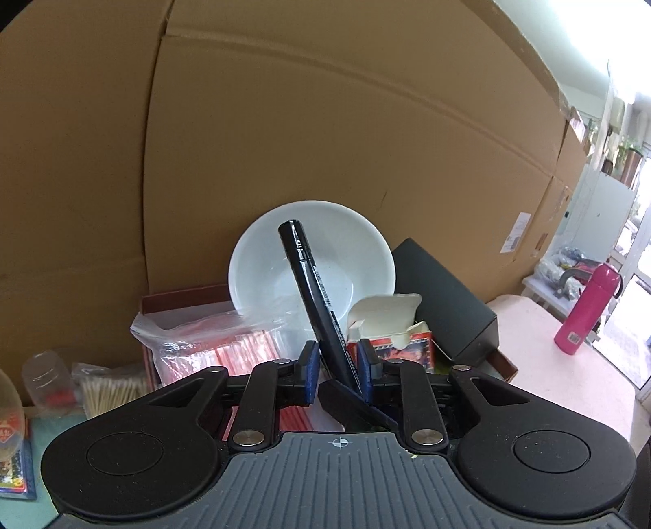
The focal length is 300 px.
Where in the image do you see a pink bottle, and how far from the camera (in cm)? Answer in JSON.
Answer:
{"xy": [586, 309], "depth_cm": 44.5}

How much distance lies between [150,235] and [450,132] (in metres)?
0.295

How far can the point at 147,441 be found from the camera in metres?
0.052

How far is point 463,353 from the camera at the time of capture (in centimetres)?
19.0

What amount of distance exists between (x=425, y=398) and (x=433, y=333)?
13.3 cm

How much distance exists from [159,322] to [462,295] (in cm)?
23.0

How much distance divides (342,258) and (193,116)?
15.2 cm

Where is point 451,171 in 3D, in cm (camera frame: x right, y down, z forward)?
(13.0, -12.0, 31.5)

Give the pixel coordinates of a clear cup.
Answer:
(44,378)

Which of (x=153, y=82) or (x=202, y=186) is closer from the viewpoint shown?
(x=153, y=82)

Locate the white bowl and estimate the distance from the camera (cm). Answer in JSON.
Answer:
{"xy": [358, 252], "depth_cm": 23.4}

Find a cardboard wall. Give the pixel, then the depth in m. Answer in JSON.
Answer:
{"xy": [325, 122], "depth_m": 0.208}

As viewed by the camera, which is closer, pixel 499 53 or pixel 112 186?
pixel 112 186

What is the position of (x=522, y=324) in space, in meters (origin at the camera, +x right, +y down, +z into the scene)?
(0.381, 0.097, 0.540)

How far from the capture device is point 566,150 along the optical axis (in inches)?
19.01

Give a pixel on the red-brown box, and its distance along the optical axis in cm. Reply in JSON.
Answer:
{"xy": [179, 295], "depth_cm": 21.5}

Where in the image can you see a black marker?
(315,285)

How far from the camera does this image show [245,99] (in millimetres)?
169

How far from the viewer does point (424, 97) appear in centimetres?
23.8

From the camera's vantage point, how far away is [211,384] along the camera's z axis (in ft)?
0.273

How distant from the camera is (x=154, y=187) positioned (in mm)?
170

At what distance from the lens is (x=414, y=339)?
188 millimetres

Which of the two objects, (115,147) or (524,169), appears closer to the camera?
(115,147)
